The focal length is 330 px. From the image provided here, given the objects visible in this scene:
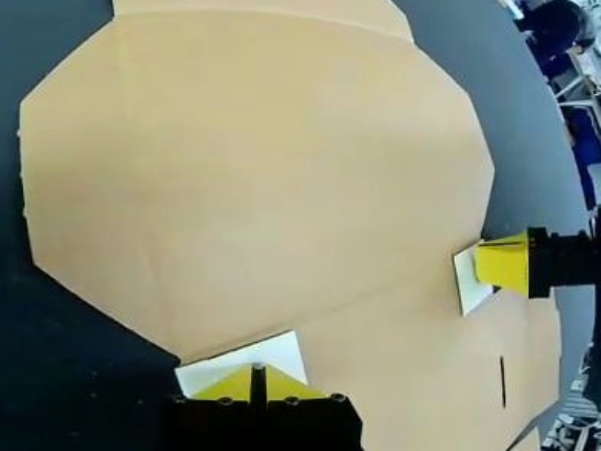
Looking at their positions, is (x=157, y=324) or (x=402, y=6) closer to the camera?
(x=157, y=324)

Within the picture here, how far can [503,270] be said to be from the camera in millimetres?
149

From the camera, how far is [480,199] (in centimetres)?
18.7

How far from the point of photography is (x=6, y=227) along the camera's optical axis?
0.071m

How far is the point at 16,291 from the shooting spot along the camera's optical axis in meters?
0.069

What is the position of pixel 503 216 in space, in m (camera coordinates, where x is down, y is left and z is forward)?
(-0.009, -0.147, 0.203)

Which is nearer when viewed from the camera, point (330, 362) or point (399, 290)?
point (330, 362)

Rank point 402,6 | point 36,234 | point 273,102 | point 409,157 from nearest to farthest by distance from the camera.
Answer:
point 36,234, point 273,102, point 409,157, point 402,6

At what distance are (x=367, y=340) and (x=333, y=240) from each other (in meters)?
0.043

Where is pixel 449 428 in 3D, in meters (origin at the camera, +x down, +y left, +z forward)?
(0.113, -0.090, 0.146)

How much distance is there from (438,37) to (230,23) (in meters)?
0.182

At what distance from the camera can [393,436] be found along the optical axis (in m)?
0.125

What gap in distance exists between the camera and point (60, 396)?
69 mm

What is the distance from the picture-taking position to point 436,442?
14.0 cm

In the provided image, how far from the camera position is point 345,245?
0.128 metres

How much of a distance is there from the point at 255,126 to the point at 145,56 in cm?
5.2

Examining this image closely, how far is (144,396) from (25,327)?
0.044 m

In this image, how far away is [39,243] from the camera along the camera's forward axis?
0.244 ft

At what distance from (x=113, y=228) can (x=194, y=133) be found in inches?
1.69

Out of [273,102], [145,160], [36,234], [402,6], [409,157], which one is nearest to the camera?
[36,234]

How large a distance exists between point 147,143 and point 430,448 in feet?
0.648

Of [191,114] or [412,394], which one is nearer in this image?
[191,114]

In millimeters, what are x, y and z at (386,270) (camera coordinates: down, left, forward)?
(19, -37, 136)
